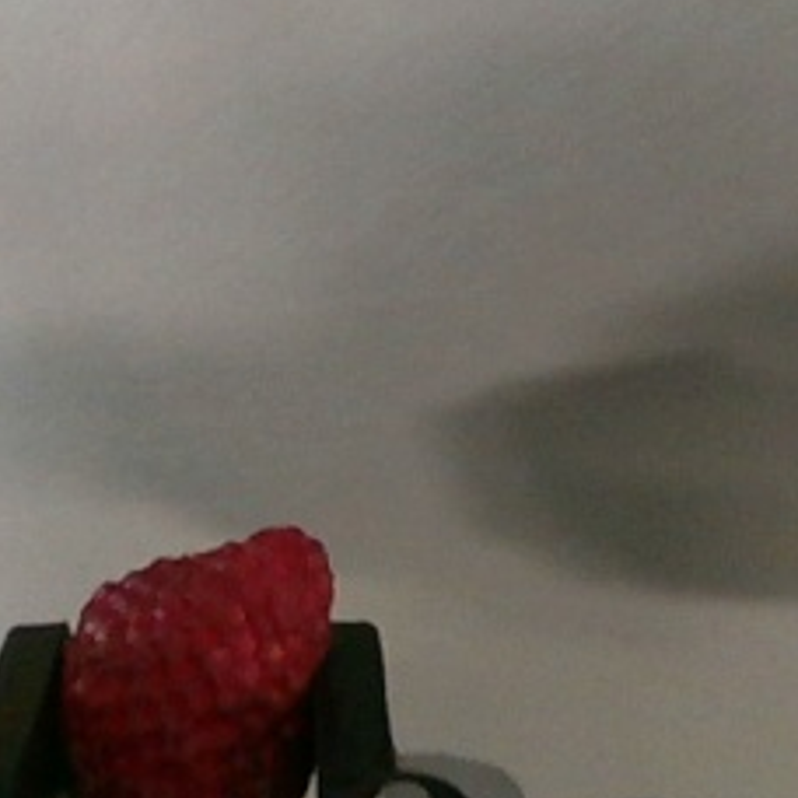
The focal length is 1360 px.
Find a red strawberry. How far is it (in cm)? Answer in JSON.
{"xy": [190, 659], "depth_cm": 13.6}
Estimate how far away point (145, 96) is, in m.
0.186
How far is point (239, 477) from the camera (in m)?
0.210
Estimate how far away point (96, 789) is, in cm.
13.9
